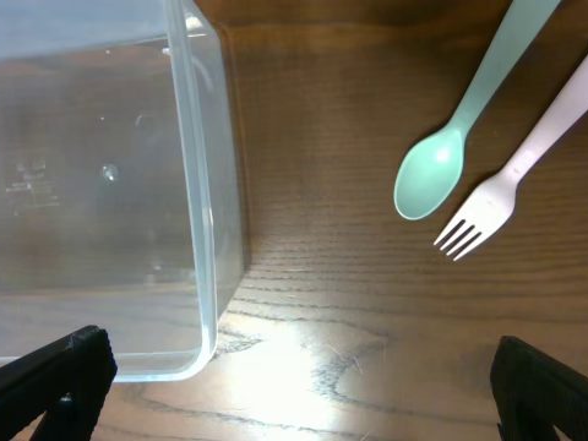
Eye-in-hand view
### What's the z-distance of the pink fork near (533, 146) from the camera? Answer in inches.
Approximately 8.9 in.

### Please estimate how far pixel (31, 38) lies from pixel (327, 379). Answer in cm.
It's about 29.6 cm.

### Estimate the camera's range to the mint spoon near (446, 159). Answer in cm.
I'd estimate 22.8 cm.

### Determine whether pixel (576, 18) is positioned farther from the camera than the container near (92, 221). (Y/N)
N

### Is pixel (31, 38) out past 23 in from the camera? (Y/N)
N

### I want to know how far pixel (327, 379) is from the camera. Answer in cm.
Roughly 26.5 cm.

